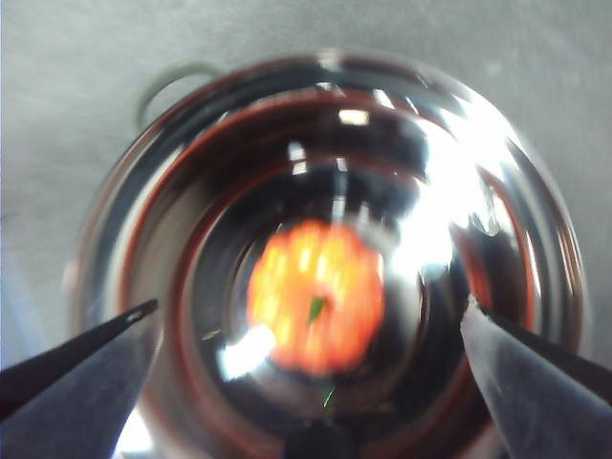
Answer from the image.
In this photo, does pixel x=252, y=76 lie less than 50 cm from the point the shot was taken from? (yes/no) Yes.
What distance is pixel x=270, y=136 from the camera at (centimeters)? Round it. 25 cm.
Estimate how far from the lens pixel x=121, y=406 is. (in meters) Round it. 0.11 m.
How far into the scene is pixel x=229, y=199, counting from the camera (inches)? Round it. 10 in.
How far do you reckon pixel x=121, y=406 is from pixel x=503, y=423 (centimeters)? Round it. 10 cm.
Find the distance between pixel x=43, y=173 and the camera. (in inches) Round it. 15 in.
